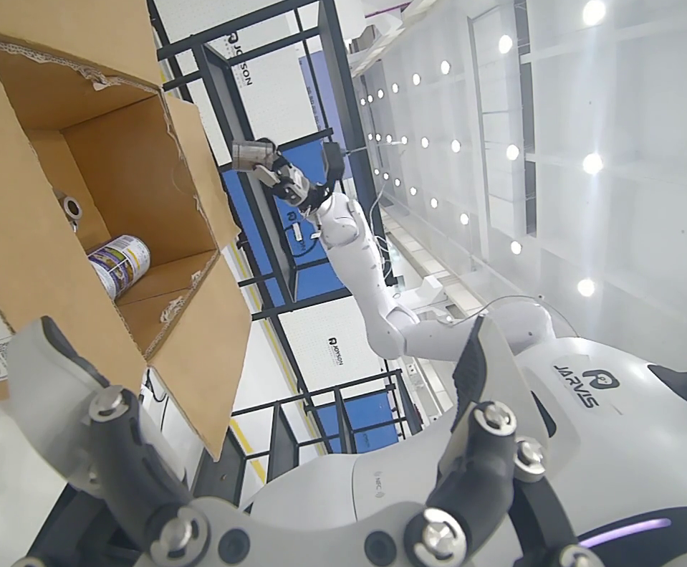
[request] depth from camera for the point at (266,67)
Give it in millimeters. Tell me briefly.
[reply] The depth of the point at (266,67) is 2685mm.
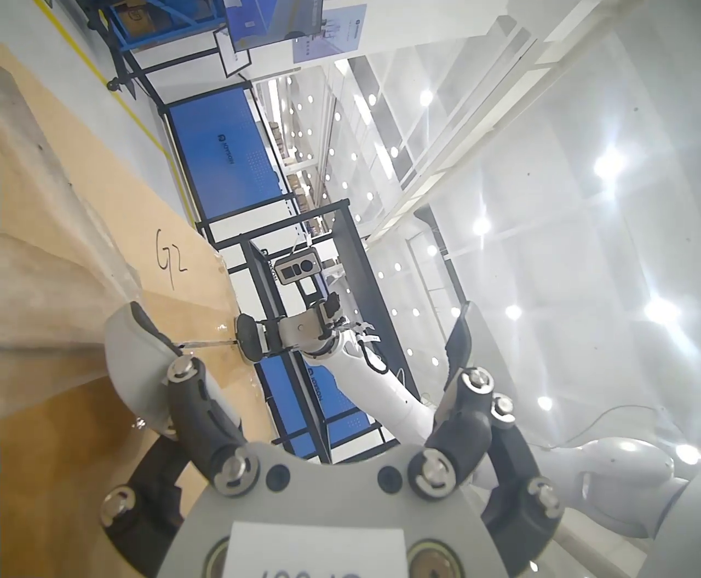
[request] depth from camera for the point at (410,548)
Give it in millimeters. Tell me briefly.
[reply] The depth of the point at (410,548) is 49mm.
